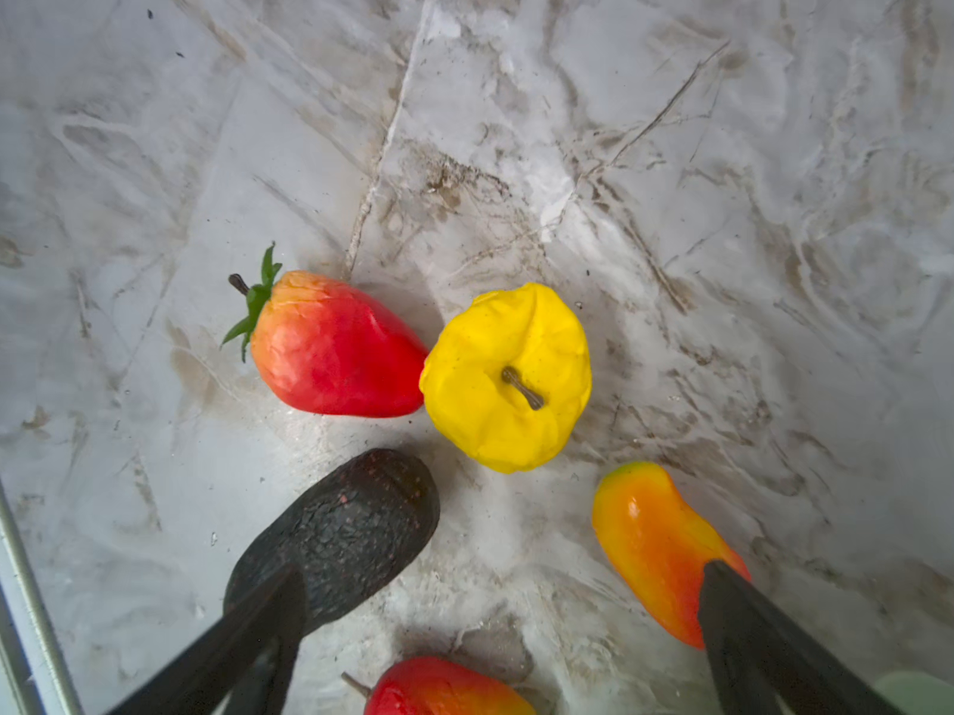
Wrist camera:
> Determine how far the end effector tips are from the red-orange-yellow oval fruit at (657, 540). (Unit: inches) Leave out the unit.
3.5
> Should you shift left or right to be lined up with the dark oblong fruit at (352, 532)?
left
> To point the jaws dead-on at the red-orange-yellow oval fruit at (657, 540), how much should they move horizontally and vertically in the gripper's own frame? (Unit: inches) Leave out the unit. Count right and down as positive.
(2.4, 1.7)
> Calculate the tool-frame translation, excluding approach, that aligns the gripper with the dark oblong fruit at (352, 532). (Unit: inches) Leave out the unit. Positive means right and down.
(-2.1, 1.2)
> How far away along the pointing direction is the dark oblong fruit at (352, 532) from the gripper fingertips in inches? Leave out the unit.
1.6
